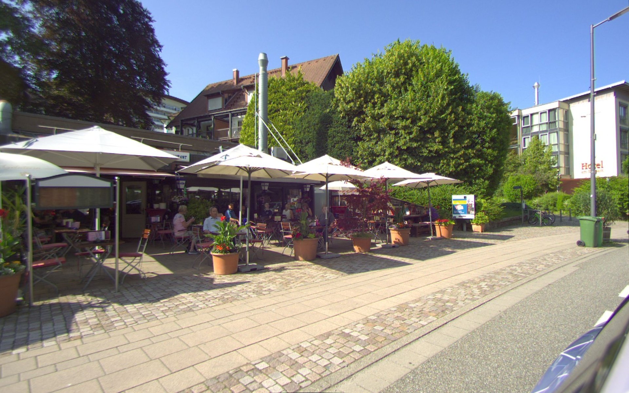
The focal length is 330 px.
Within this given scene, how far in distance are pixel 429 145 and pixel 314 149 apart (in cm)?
657

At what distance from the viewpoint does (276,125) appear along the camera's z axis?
21.0m

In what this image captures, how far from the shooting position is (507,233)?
1319 centimetres

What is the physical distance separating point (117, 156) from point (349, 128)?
1322cm

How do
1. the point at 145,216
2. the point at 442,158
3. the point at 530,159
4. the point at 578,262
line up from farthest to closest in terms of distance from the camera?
the point at 530,159, the point at 442,158, the point at 145,216, the point at 578,262

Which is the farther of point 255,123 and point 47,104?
point 47,104

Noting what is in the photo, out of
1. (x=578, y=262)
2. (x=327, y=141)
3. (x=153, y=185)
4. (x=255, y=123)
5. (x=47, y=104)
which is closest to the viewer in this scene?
(x=578, y=262)

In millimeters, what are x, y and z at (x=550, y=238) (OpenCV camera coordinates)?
(8572, 1585, 11618)

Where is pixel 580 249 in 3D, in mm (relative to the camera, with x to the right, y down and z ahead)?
(7518, 1511, 9058)

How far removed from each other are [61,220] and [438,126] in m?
16.0

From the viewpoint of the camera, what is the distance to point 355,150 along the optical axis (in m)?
18.7

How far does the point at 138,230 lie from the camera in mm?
12258

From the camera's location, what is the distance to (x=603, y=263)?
7.15m

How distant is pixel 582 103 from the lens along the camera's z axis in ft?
135

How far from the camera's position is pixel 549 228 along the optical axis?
51.7 feet

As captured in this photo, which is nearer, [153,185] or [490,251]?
[490,251]

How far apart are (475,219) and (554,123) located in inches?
1494

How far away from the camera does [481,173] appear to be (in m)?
16.6

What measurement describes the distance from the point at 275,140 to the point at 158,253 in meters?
13.1

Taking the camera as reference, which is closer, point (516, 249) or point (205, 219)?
point (205, 219)

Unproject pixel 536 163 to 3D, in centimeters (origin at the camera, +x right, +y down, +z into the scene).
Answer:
(2244, -280, 3221)

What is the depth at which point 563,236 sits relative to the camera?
12.4 metres

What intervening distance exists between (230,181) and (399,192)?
8.90 m
